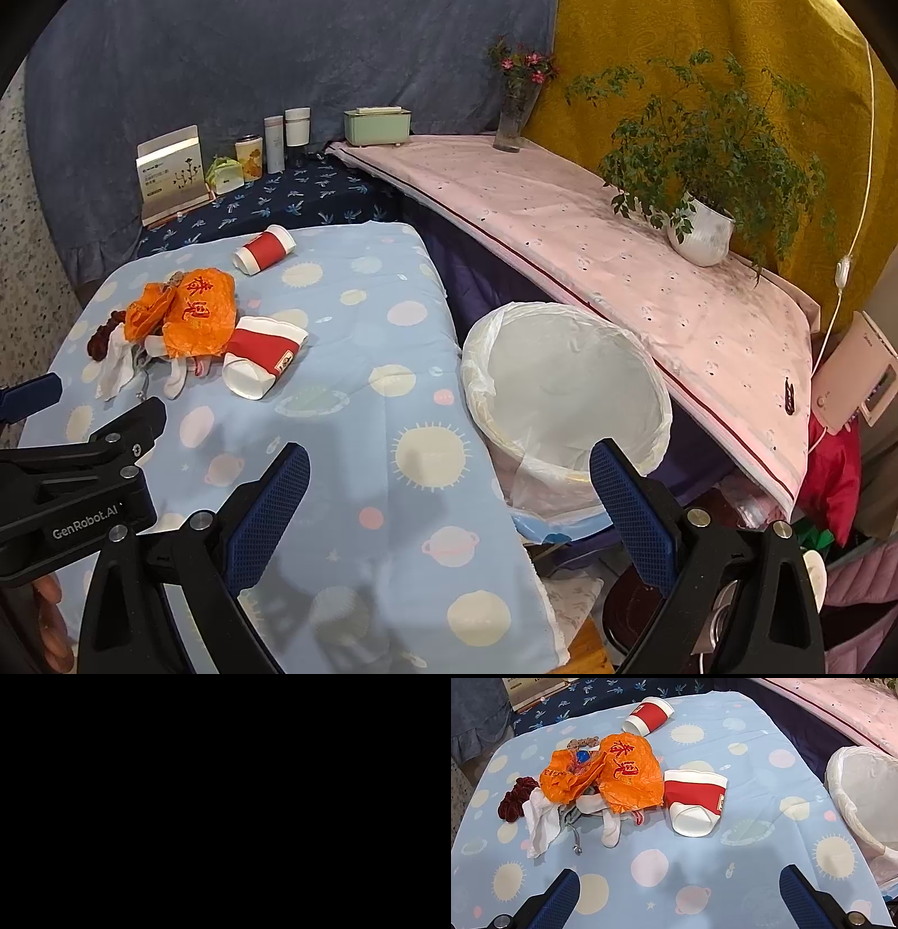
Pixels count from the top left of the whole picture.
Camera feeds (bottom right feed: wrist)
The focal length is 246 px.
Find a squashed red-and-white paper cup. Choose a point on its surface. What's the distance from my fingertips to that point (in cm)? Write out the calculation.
Where the fingertips would meet: at (677, 860), depth ~ 13.1 cm
Squashed red-and-white paper cup: at (695, 802), depth ~ 29.7 cm
Ahead = object depth - fingertip depth = 29.7 - 13.1 = 16.6 cm
Right of the fingertips ~ 2.2 cm
Down from the fingertips ~ -2.7 cm
Straight-line distance = sqrt(ahead**2 + right**2 + down**2) = sqrt(16.6**2 + 2.2**2 + (-2.7)**2) = 17.0 cm
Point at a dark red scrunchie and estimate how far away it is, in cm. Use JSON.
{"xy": [516, 797], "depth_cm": 35.8}
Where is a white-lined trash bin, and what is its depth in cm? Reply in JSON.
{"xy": [883, 809], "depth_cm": 40.5}
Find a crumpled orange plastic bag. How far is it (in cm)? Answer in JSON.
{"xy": [613, 773], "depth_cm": 30.8}
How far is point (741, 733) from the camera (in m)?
0.44
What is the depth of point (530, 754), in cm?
47.0
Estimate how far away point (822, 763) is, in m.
0.71
